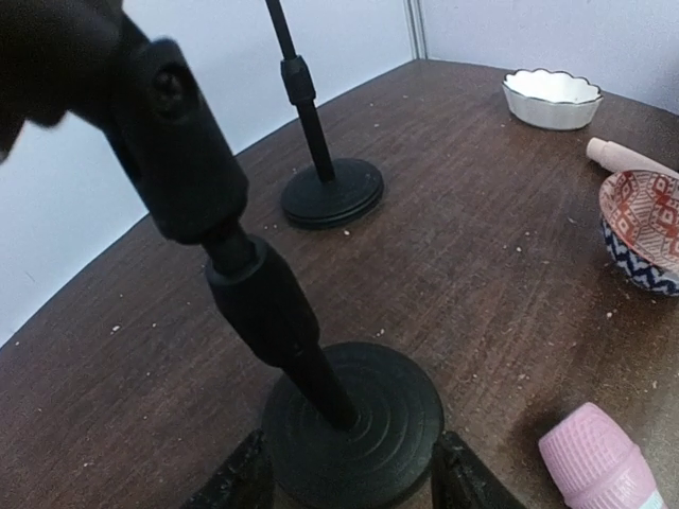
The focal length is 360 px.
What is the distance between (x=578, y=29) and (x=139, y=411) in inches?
32.42

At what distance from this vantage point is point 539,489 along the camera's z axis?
0.147 metres

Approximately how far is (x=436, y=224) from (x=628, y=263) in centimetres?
16.6

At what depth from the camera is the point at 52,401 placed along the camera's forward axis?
254mm

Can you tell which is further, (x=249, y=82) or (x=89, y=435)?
(x=249, y=82)

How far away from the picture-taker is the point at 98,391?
0.254 metres

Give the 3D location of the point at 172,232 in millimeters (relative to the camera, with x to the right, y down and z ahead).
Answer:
(-40, -7, 73)

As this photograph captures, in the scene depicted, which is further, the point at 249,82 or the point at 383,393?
the point at 249,82

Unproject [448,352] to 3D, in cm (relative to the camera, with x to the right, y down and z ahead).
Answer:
(6.4, 5.7, 22.1)

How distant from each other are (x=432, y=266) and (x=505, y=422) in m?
0.133

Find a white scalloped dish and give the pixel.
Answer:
(551, 99)

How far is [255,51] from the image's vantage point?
489 millimetres

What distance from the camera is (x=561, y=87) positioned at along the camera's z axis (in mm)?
415

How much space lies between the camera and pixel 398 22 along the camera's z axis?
65.7 cm

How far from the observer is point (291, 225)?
13.84 inches

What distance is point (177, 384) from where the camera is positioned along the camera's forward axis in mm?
246

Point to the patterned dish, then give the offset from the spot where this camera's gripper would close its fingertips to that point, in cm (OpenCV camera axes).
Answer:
(641,228), offset (24.3, -8.4, 13.6)

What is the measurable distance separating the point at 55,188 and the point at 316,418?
45.8 centimetres
